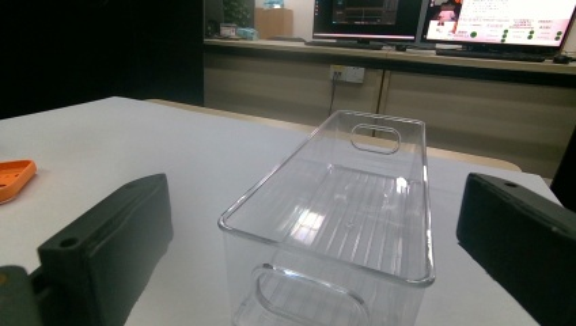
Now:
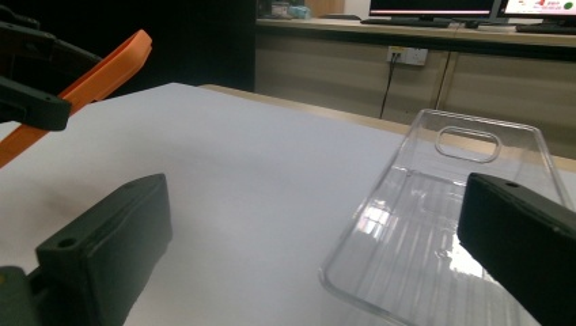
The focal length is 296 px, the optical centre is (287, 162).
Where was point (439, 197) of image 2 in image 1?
[354, 185]
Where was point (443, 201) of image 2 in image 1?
[357, 189]
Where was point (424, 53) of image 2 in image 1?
[362, 72]
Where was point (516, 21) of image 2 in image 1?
[436, 45]
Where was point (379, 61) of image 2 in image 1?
[322, 79]
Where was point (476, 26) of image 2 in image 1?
[404, 49]
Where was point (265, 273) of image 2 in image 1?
[194, 251]
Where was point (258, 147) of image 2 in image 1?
[197, 150]
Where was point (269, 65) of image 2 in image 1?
[219, 83]
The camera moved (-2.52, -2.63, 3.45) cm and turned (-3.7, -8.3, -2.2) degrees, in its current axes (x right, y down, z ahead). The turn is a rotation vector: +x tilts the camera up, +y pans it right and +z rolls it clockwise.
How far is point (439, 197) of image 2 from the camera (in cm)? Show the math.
In image 1: (354, 185)
Lens distortion: small
With the camera's turn undone = (354, 185) rotated by (3.7, 8.3, 2.2) degrees = (400, 170)
Shift in x = 400 − 439 = -39 px
Pixels from centre = 400 − 287 = 113 px
Depth = (focal length × move right − pixels from centre × move ahead) / shift = (296 × (-2.52) − 113 × 3.45) / (-39) = (-745.92 − 389.85) / (-39) = -1135.77 / (-39) = 29.1 cm
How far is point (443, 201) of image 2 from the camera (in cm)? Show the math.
In image 1: (357, 189)
Lens distortion: small
With the camera's turn undone = (357, 189) rotated by (3.7, 8.3, 2.2) degrees = (403, 174)
Shift in x = 403 − 443 = -40 px
Pixels from centre = 403 − 287 = 116 px
Depth = (focal length × move right − pixels from centre × move ahead) / shift = (296 × (-2.52) − 116 × 3.45) / (-40) = (-745.92 − 400.2) / (-40) = -1146.12 / (-40) = 28.7 cm
